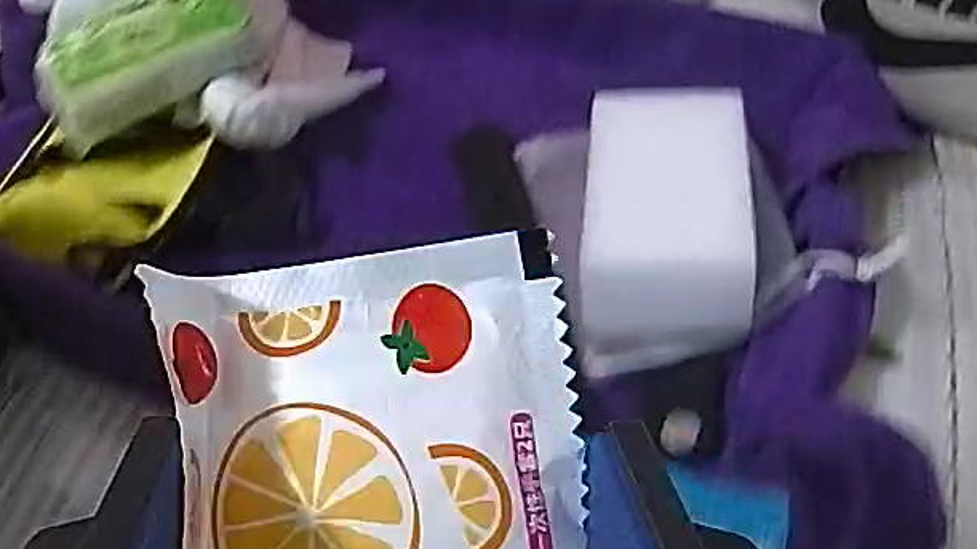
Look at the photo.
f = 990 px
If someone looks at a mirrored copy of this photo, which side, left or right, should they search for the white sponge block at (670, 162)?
left
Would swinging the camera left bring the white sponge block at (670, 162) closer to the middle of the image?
no
